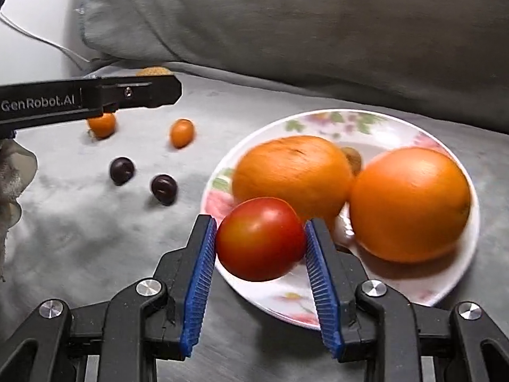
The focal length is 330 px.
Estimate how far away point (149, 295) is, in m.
0.075
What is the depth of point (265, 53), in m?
0.355
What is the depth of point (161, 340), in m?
0.064
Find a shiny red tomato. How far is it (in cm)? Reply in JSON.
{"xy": [260, 246], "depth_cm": 11.3}
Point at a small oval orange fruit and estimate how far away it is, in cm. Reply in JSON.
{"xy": [182, 133], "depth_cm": 30.7}
